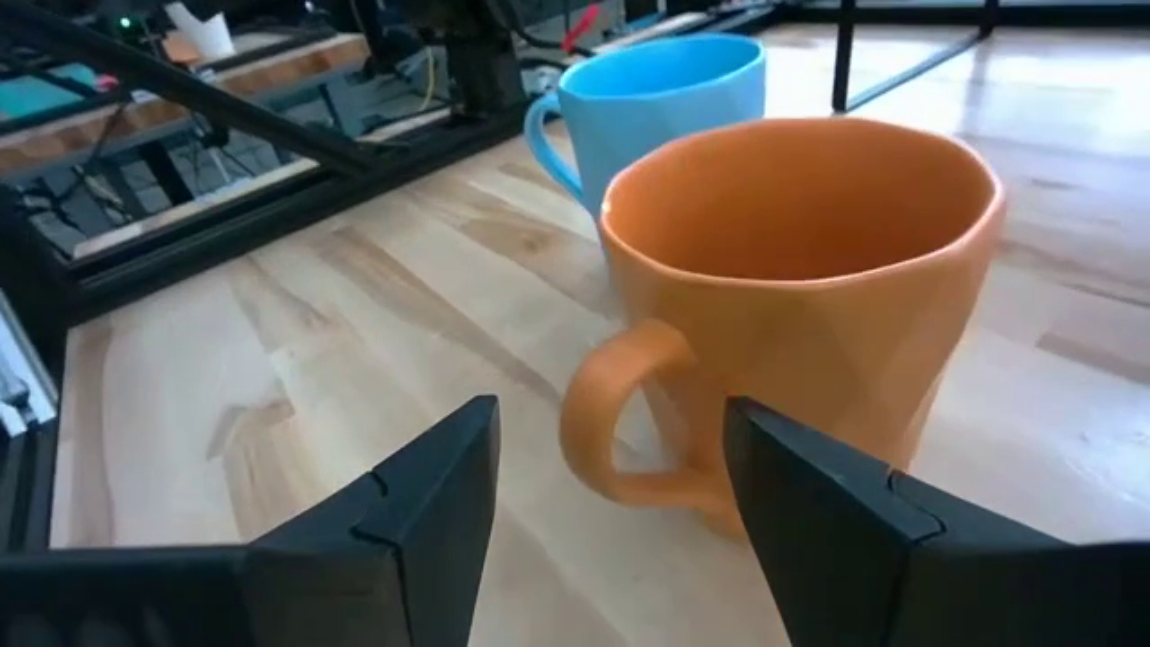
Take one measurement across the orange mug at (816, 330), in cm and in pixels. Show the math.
Real size ≈ 7.2 cm
Edge pixels: (616, 286), (945, 359)
Apparent size = √((945 - 616)² + (359 - 286)²) = 337 px
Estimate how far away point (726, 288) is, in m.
0.106
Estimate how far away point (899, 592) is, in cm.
6.2
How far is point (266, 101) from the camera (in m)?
1.235
